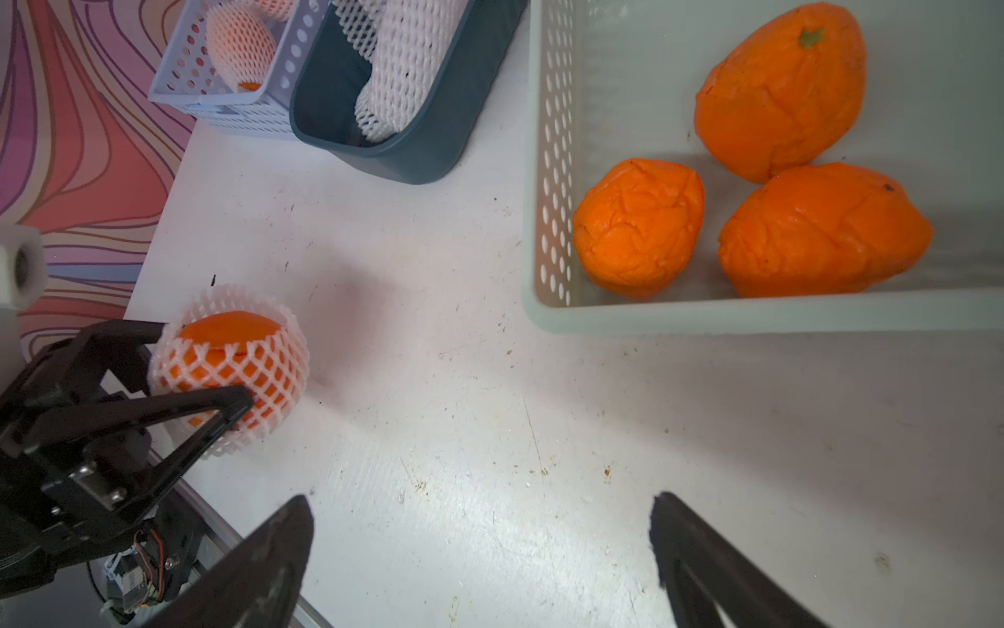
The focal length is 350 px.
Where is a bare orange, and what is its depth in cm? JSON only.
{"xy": [639, 216], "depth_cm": 17.1}
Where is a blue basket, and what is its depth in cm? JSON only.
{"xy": [416, 155], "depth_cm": 26.8}
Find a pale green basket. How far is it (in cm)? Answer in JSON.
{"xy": [622, 59], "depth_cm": 25.5}
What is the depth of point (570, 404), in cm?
22.3
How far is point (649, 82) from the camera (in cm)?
24.3
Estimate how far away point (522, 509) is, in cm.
22.2
